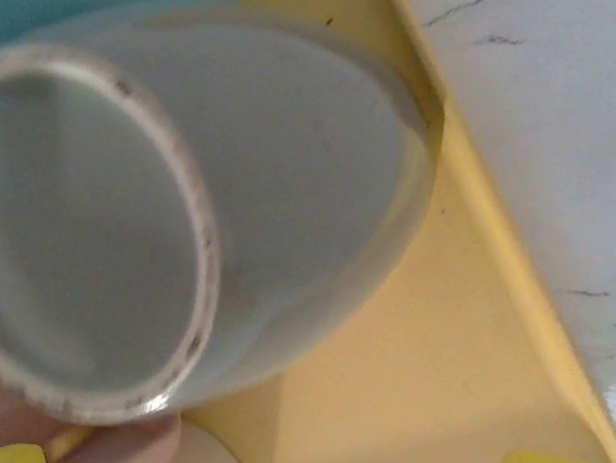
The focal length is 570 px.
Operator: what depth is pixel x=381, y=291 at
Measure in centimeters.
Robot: around 16.8 cm
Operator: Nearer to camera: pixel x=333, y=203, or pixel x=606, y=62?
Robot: pixel x=333, y=203
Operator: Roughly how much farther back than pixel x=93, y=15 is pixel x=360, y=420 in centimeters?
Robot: around 7.2 cm
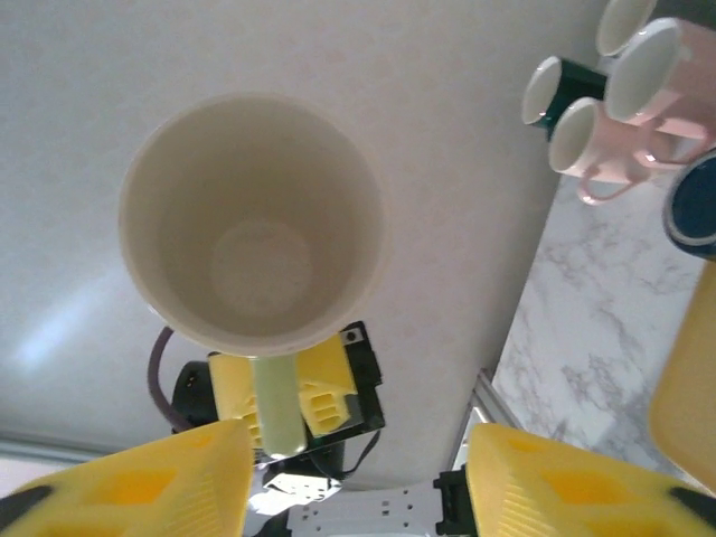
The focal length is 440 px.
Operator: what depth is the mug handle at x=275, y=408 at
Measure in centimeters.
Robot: around 14.0 cm
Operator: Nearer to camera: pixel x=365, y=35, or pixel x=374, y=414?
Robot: pixel x=374, y=414
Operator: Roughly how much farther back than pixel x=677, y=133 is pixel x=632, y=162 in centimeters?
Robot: around 7.4 cm
